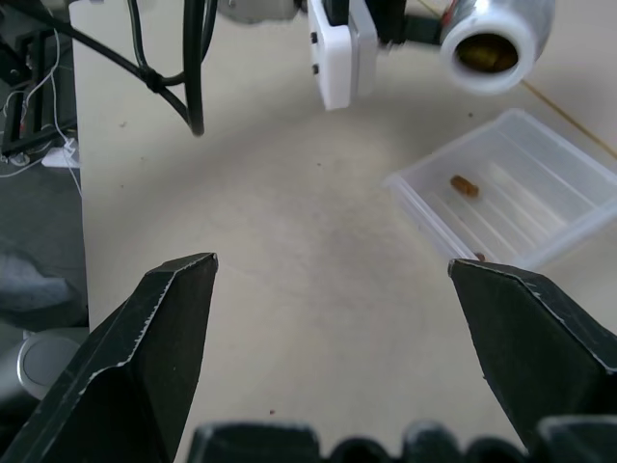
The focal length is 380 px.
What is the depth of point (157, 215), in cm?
31.8
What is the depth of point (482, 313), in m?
0.088
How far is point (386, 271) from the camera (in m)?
0.261
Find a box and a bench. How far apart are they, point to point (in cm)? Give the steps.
Box: at (540, 189), depth ≈ 26.8 cm
Bench: at (289, 279), depth ≈ 26.9 cm
Offset in the image plane ≈ 18.8 cm
Depth offset = 26.9 - 26.8 = 0.1 cm
Straight-line distance = sqrt(offset in the image plane^2 + depth offset^2) = sqrt(18.8^2 + 0.1^2) = 18.8 cm
